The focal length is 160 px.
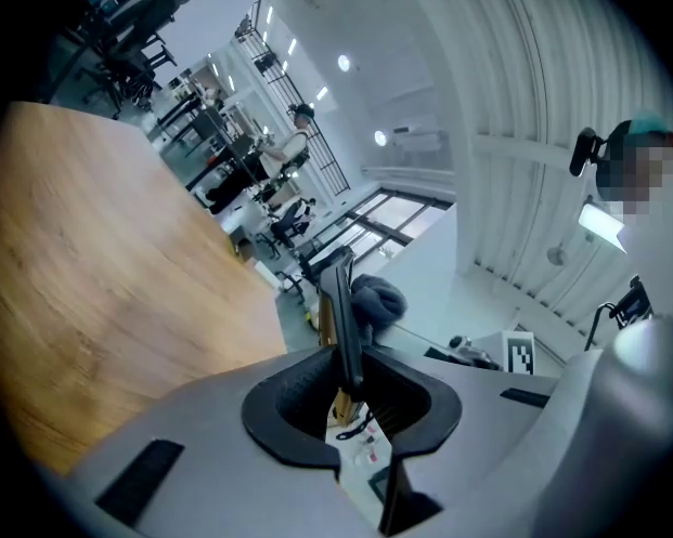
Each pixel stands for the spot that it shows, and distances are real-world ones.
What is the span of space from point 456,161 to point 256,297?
1.997 meters

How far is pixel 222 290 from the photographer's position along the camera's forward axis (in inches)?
17.61

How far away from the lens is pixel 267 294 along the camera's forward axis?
0.710m

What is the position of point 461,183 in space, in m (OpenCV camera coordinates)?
(1.303, -0.902, 1.339)

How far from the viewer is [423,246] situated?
120.69 inches

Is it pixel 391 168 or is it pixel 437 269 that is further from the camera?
pixel 391 168

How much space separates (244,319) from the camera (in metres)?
0.453

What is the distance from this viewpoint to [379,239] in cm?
424.6

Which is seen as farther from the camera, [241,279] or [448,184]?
[448,184]

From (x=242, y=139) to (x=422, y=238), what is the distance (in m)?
3.402

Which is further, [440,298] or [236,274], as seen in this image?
[440,298]

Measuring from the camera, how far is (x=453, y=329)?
6.310 ft

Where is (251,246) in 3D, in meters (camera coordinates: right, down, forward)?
(-0.407, -0.108, 0.741)

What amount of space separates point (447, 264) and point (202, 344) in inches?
126.73

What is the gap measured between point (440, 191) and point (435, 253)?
230.1 centimetres

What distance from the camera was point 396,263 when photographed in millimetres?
3126

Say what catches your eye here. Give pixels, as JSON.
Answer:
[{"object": "calculator", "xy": [344, 314]}, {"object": "cloth", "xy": [376, 303]}]

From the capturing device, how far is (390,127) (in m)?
4.169
